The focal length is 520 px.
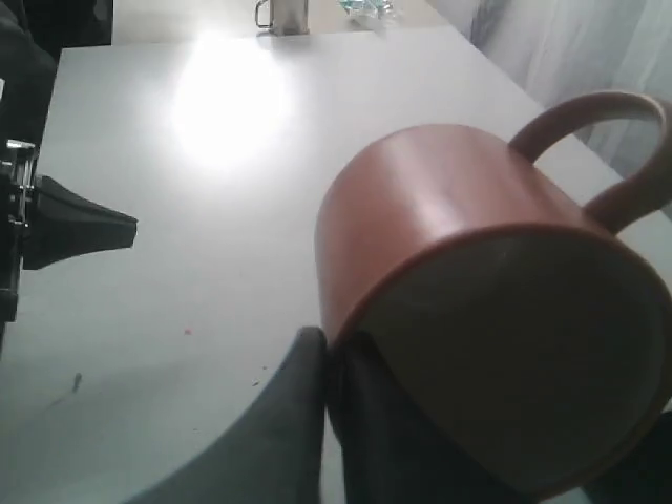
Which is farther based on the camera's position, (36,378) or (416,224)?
(36,378)

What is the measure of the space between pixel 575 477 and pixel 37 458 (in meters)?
0.41

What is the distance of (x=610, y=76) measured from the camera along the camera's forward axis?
31.43 inches

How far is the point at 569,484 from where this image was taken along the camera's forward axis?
0.437 ft

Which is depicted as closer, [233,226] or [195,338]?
[195,338]

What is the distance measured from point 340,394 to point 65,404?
1.361ft

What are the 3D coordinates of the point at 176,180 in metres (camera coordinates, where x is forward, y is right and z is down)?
(0.652, -0.198, -0.063)

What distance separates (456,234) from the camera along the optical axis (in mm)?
97

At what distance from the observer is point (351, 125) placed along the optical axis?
75.3cm

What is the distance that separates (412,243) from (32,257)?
0.35m

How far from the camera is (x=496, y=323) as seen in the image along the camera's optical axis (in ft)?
0.51

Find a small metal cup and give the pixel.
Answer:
(281,14)

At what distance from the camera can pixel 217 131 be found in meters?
0.73

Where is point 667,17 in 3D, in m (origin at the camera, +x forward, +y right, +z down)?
(0.686, 0.438, -0.281)

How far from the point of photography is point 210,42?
93.2cm

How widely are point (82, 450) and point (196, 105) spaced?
20.34 inches

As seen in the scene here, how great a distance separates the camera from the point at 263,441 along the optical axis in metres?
0.07

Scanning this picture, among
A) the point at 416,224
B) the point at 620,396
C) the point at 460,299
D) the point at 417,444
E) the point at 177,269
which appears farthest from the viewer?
the point at 177,269
